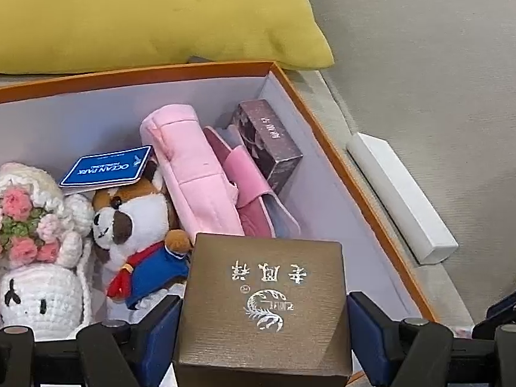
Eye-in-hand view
Operator: Given that the orange bin at [312, 168] won't move, must the pink pouch go left or right to reach it?
Robot: right
Operator: To be at the brown box at [264, 324], must the orange bin at [312, 168] go farther from the camera or closer to it?
Robot: closer
Operator: On screen, relative to the brown box at [264, 324], is the orange bin at [312, 168] up or down?
Robot: up
Operator: Across the image, toward the pink pouch, which way does the small purple box at [267, 144] need to go? Left or right?
Robot: left
Operator: To get to the pink pouch, does the brown box at [264, 324] need to travel up or down in the frame?
Robot: up
